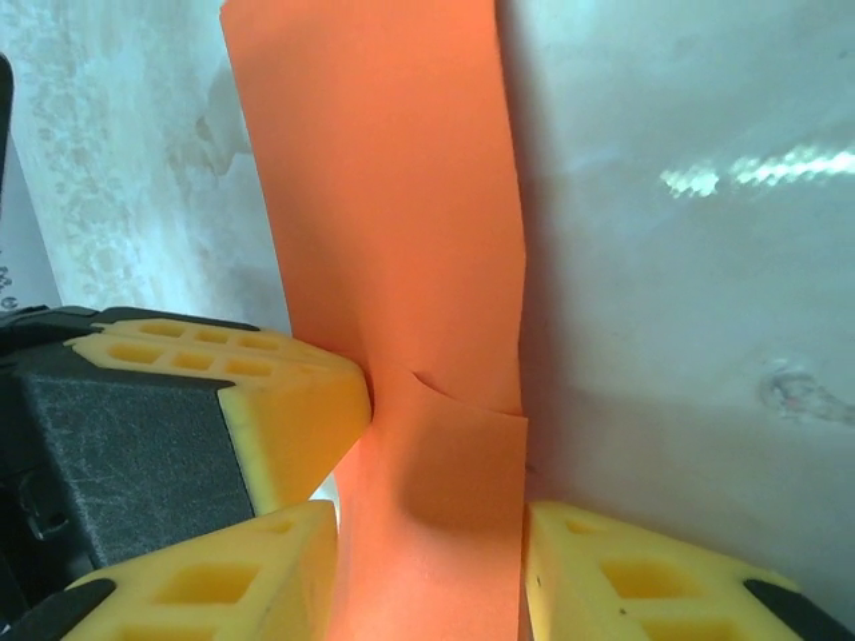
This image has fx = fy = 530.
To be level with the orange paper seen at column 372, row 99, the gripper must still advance 4 cm.
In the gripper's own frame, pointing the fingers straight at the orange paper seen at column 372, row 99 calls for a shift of 1 cm to the left and 7 cm up.
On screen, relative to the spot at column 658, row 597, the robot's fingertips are higher.
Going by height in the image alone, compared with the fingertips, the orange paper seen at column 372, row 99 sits higher.
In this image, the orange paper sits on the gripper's left.
